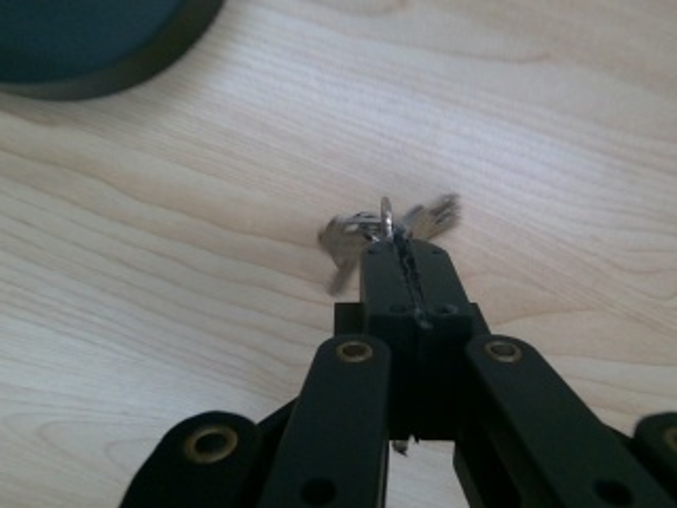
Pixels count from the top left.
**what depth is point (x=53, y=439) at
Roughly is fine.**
21 centimeters

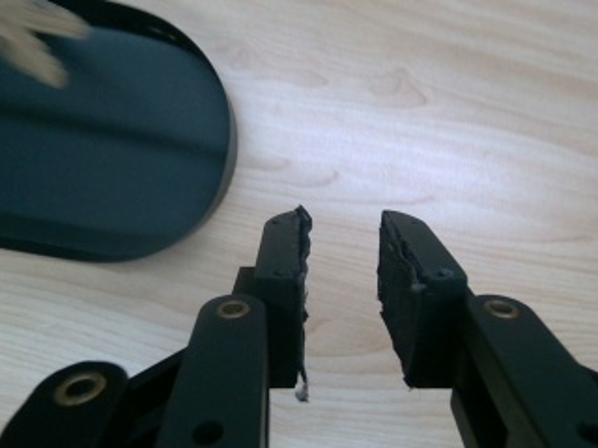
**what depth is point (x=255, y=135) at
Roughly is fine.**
27 centimeters

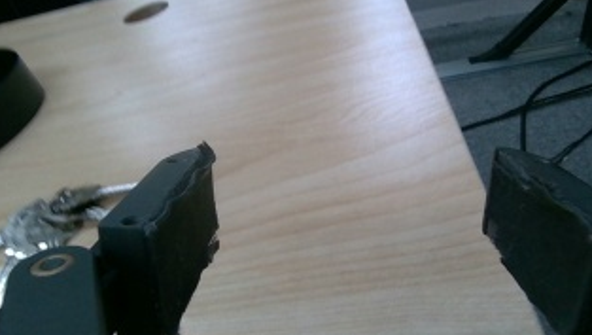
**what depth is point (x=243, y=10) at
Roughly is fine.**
36 centimeters

